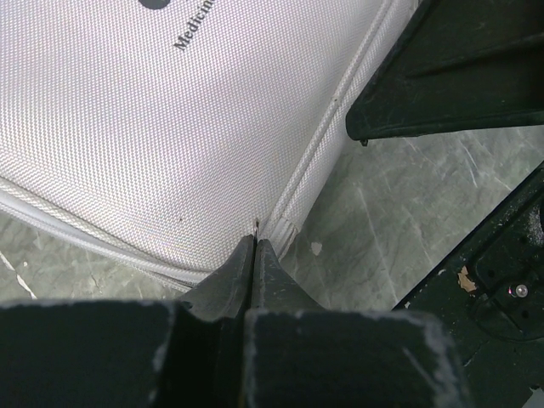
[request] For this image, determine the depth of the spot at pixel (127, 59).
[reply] 16.3cm
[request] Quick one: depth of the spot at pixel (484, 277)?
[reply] 25.4cm
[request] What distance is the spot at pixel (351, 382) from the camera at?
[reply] 3.0cm
